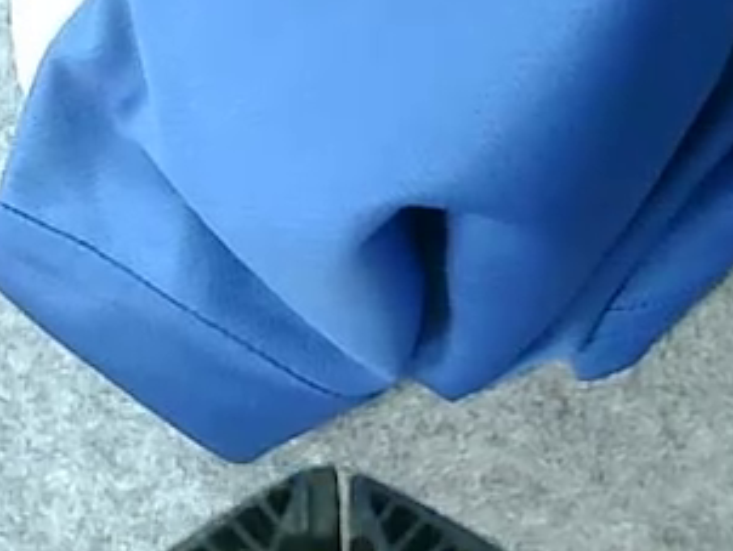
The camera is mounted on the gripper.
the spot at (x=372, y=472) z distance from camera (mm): 257
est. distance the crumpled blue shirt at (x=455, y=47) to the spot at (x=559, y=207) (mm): 26
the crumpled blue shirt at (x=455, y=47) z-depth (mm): 140
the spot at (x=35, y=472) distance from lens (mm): 304
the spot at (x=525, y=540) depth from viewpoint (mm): 239
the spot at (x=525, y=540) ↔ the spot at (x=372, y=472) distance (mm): 40
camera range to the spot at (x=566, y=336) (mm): 217
